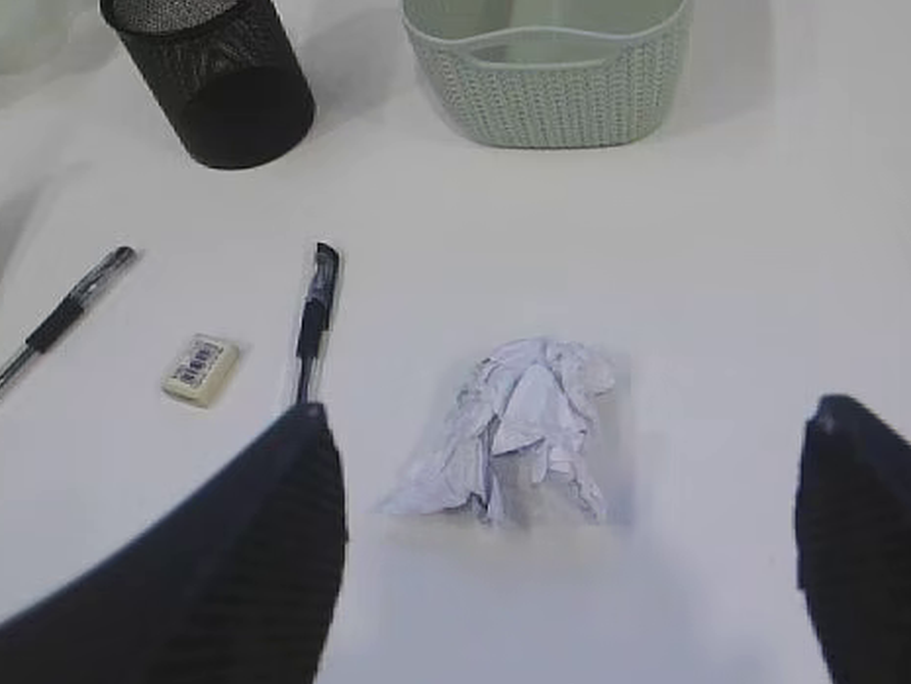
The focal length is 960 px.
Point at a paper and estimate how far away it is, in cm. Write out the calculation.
Position in the image: (526, 408)
Edges: (491, 522), (504, 346)
Size in the image = √((504 - 491)² + (522 - 346)²) = 176 px
True size ≈ 7.6 cm
Depth = focal length × true size / size in the image = 960 × 7.6 / 176 = 41.5 cm
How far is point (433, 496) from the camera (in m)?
0.414
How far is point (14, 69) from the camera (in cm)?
62.1
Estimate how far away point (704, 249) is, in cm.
49.0
